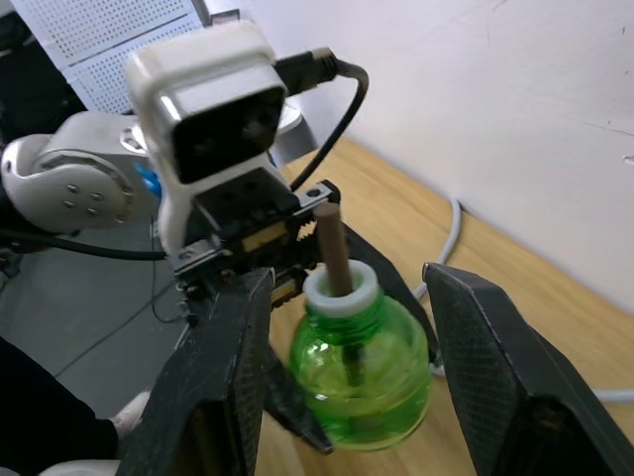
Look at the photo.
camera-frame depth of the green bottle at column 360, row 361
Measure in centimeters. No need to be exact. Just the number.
11

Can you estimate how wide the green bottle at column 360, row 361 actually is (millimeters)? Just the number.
40

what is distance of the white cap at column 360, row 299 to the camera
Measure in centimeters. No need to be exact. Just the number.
11

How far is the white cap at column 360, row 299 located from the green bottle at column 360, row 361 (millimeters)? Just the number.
19

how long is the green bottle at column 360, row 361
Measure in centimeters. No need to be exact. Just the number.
6

